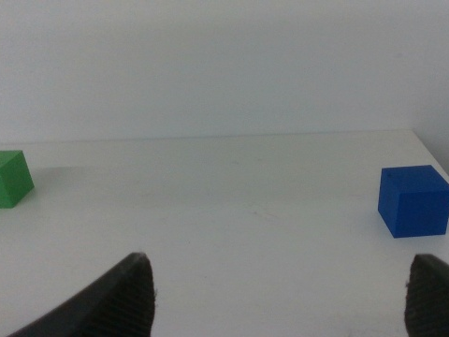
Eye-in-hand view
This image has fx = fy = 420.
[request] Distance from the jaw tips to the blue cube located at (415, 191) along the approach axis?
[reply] Something like 0.250 m.
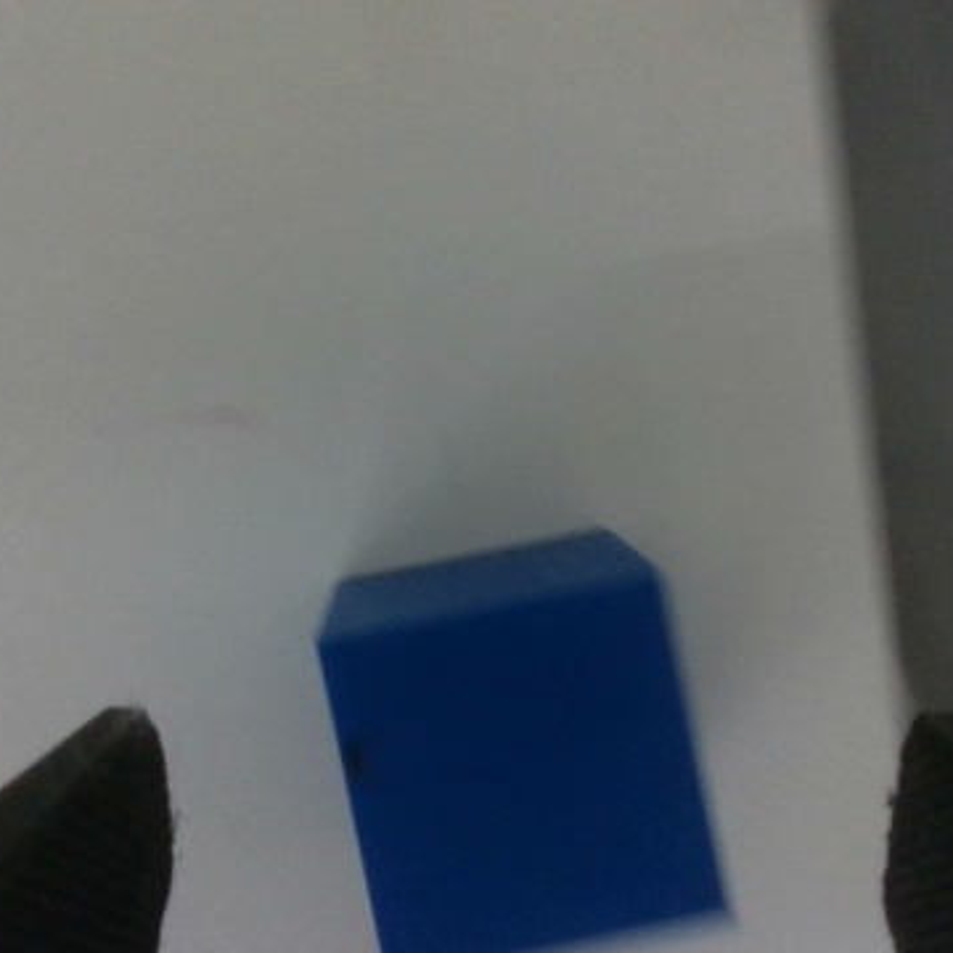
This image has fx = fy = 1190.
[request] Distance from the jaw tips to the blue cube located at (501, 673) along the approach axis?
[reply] Something like 0.042 m.
